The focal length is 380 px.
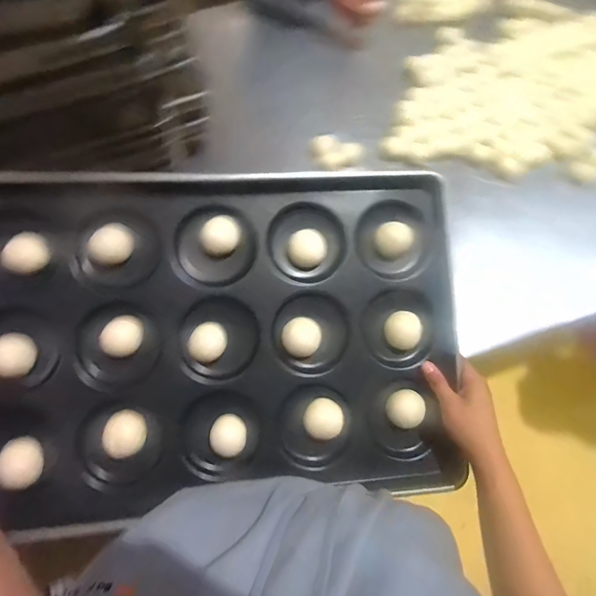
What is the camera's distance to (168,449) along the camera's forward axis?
0.455 m

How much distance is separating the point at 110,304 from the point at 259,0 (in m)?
0.849

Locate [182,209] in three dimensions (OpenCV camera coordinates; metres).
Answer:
(-0.141, -0.108, 0.449)

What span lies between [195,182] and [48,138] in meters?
0.329

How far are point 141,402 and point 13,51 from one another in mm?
436

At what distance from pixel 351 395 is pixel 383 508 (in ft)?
0.659

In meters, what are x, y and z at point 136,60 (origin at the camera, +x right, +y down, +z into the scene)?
(-0.228, -0.336, 0.512)

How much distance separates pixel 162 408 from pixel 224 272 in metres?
0.177

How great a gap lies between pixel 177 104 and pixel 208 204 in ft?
0.988

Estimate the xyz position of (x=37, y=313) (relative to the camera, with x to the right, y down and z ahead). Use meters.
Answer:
(-0.302, 0.017, 0.436)

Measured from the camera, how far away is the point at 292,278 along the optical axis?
0.474 meters

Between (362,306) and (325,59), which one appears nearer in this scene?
(362,306)

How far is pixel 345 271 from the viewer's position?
1.596ft

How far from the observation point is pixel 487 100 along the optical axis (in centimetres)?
81.3

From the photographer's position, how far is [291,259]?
475 millimetres

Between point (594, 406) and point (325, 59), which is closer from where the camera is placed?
point (325, 59)

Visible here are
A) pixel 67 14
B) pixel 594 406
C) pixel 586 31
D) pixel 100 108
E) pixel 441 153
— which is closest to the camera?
pixel 67 14

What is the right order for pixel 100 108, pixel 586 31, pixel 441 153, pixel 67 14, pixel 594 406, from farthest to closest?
pixel 594 406, pixel 586 31, pixel 441 153, pixel 100 108, pixel 67 14

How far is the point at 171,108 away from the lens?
633 millimetres

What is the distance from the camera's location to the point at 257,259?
0.470 meters

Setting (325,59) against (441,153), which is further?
(325,59)

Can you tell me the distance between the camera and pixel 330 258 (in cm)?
48.7

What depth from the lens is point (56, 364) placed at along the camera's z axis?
0.443 metres
